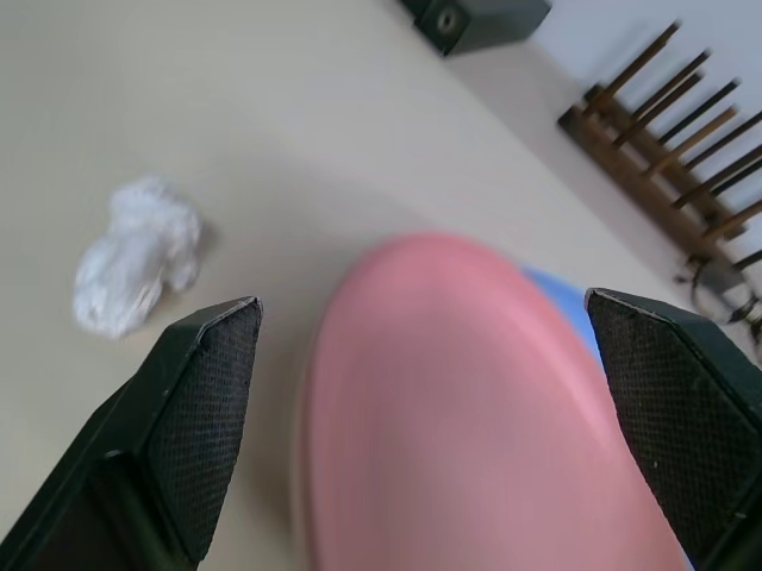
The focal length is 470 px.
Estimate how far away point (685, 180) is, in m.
0.47
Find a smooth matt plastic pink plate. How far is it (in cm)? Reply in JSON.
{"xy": [437, 330], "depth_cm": 21.1}
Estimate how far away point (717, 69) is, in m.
0.46
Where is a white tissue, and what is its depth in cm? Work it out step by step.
Position in the image: (147, 250)
Edge pixels: (105, 335), (176, 194)
Apparent size = √((176 - 105)² + (335 - 194)²) = 158 px
Real size ≈ 5.3 cm
Distance from the camera = focal length × real size / apparent size = 470 × 5.3 / 158 = 15.8 cm
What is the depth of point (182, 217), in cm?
16.1
